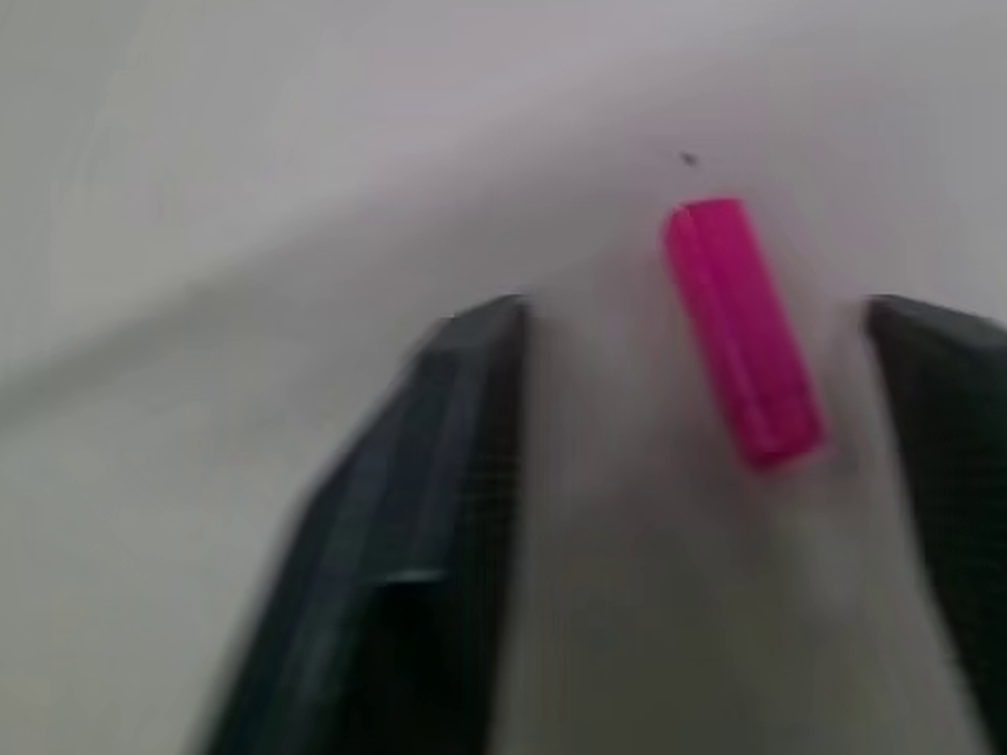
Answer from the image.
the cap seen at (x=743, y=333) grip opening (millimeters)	11
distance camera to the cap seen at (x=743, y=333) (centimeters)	9.7
